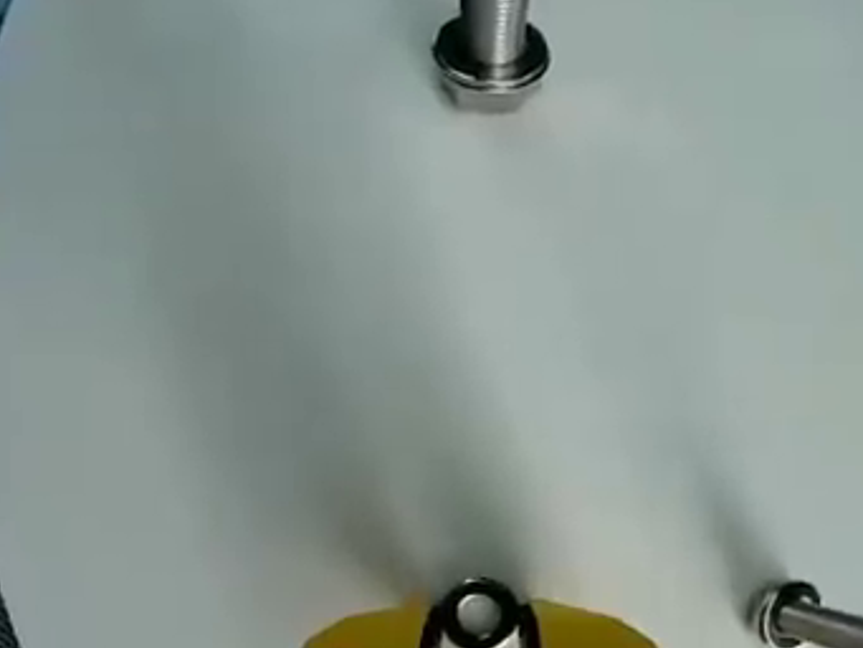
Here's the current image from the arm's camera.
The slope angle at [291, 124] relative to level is 0°.
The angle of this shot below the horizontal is 72°.
